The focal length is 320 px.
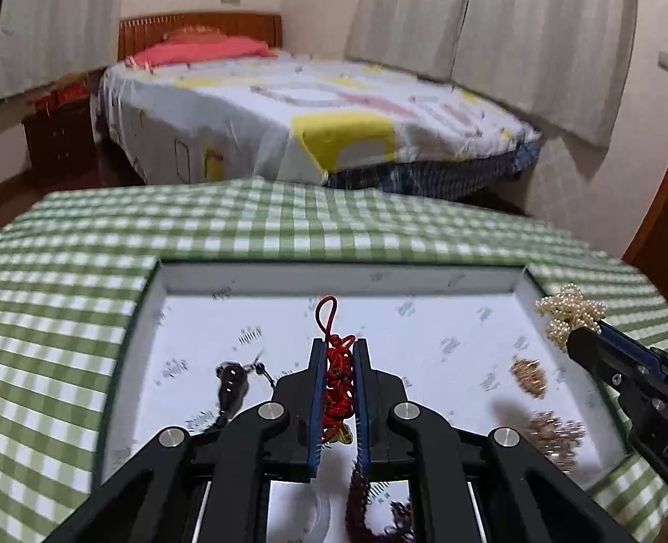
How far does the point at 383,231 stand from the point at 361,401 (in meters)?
0.252

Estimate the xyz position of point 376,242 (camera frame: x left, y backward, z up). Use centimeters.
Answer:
(-4.1, -30.8, 2.9)

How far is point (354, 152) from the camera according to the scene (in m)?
0.497

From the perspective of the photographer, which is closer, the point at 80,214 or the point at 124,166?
the point at 80,214

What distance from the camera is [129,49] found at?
1.415m

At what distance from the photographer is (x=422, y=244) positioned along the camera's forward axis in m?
0.319

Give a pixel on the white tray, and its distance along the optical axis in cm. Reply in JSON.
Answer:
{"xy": [340, 281], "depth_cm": 25.3}

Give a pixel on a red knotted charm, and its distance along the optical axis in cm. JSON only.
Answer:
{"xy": [338, 382], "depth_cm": 11.4}

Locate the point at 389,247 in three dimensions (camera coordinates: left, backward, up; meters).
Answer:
(-0.054, -0.307, 0.023)

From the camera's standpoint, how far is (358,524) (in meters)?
0.128

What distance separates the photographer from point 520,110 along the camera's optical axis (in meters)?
1.214

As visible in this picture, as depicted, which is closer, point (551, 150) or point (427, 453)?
point (427, 453)

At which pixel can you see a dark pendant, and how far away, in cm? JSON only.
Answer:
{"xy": [232, 383], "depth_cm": 17.6}

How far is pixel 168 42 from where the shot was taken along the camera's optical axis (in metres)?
1.448

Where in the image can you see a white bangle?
(312,533)

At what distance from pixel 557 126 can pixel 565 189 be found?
1.071ft

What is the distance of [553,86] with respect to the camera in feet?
3.439

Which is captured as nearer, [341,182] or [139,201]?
[139,201]

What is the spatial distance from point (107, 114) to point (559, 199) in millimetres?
2529

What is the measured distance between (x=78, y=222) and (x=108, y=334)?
0.190 meters

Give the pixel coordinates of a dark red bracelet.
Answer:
[371, 528]

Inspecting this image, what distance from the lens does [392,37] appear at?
1510 millimetres
